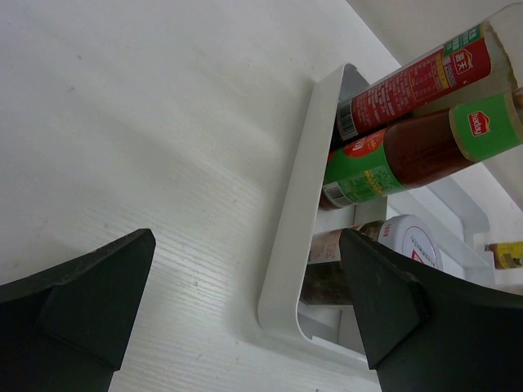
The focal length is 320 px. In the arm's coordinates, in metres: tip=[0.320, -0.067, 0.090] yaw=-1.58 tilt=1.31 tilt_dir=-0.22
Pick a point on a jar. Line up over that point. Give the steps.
Jar: pixel (404, 234)
Spot straight below the gripper: (174, 259)
Offset right in the image ≈ 0.108 m
Offset up in the image ≈ 0.013 m
Image right, in the arm's axes = (cos(yaw), sin(yaw)) = (cos(-1.58), sin(-1.58)) = (-0.009, -1.000)
Image up, in the arm's axes = (-sin(yaw), cos(yaw)) = (1.000, -0.009)
Move = offset right × image right + offset up × image up = 0.108 × (-0.009, -1.000) + 0.013 × (1.000, -0.009) = (0.012, -0.108) m
New position = tip + move = (0.320, -0.067) + (0.012, -0.108) = (0.332, -0.175) m
Length of the move = √(0.012² + (-0.108)²) = 0.109 m
Lined up to begin with (within 0.02 m)? 0.109 ≥ 0.02, so no
